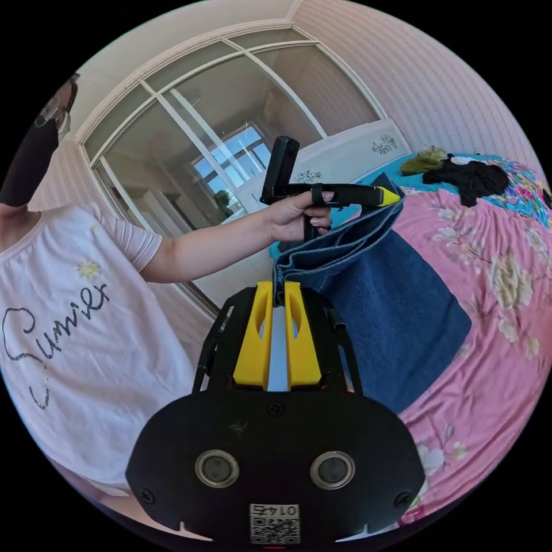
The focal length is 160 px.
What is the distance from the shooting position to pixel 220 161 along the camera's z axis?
1.087 m

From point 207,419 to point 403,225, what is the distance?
0.733 metres

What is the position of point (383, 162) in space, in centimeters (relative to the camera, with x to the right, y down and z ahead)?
(103.8, -116.7, 110.4)

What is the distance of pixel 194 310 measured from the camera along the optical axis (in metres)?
1.509

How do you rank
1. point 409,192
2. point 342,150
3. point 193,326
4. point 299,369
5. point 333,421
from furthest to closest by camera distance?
point 193,326
point 342,150
point 409,192
point 299,369
point 333,421

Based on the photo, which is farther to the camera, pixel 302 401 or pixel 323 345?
pixel 323 345

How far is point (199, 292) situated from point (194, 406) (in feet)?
5.662

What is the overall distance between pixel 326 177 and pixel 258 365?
4.842 feet

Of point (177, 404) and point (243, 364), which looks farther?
point (243, 364)

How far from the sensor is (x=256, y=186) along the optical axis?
1.137 m

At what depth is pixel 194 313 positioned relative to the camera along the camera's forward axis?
1500mm

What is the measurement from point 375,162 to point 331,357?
1803 millimetres

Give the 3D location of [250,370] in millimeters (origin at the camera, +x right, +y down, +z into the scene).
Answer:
(-12, 37, 62)

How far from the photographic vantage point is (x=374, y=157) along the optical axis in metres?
1.080

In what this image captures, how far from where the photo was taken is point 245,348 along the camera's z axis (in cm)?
7.1

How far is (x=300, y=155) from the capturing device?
1039mm

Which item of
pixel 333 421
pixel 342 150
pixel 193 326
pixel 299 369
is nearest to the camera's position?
pixel 333 421

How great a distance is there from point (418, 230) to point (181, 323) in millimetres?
1707

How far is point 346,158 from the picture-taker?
1.082 m

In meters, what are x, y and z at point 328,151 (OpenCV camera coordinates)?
(0.426, -1.091, 1.046)

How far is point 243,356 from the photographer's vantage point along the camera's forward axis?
0.220 ft

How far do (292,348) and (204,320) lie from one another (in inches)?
69.33

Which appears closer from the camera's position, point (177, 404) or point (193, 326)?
point (177, 404)
